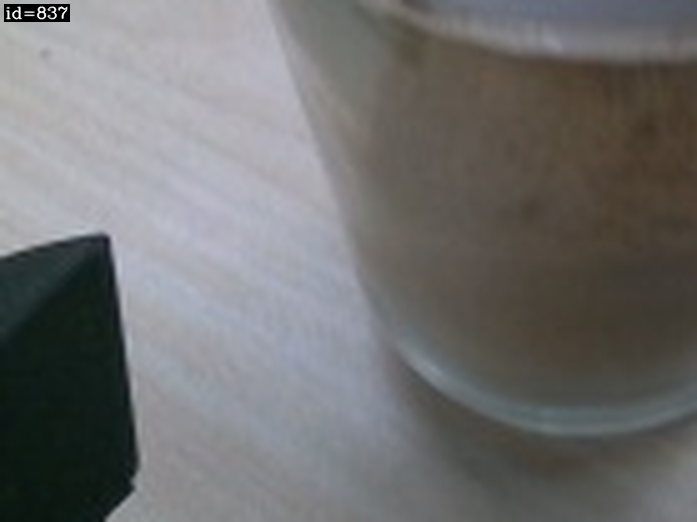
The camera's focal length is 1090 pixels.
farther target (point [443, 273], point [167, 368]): Point [167, 368].
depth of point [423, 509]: 4.6 inches.
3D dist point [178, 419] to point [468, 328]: 1.6 inches.
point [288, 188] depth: 5.5 inches.
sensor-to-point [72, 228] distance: 5.5 inches.
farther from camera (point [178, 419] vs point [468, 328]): Point [178, 419].
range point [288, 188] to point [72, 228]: 1.0 inches.
